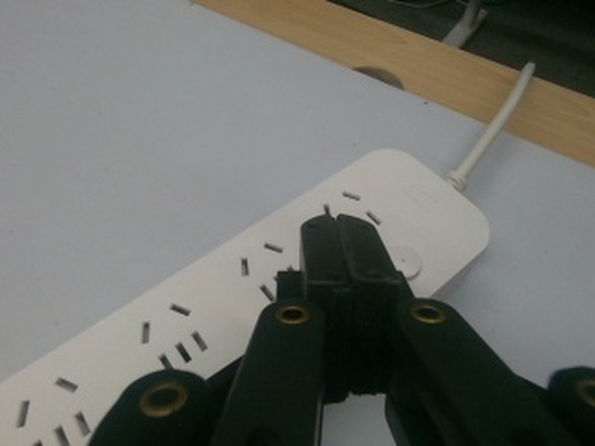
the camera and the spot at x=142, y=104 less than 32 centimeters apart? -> yes
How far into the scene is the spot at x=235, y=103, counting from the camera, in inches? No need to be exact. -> I'd estimate 10 inches.
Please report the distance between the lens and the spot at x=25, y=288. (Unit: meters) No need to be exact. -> Around 0.18 meters.
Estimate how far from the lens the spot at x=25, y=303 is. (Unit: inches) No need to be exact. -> It's roughly 7 inches from the lens.
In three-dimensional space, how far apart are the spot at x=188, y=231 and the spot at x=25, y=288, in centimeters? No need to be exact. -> Roughly 8 centimeters in a straight line.
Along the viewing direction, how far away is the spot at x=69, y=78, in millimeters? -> About 262 millimeters.
